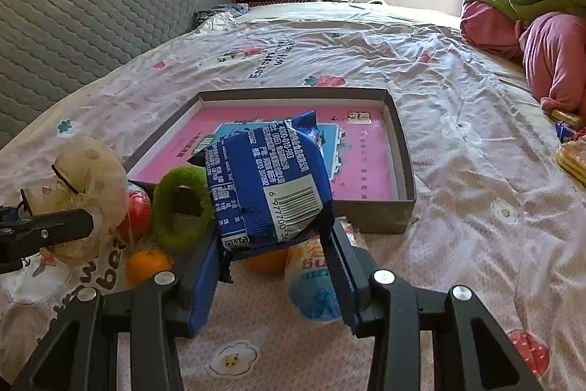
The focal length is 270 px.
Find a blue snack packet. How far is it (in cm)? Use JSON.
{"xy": [267, 176], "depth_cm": 11.3}
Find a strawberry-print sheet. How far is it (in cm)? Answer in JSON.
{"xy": [502, 222], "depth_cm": 18.7}
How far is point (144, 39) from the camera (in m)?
0.961
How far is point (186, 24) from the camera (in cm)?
122.0
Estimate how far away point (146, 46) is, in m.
0.971
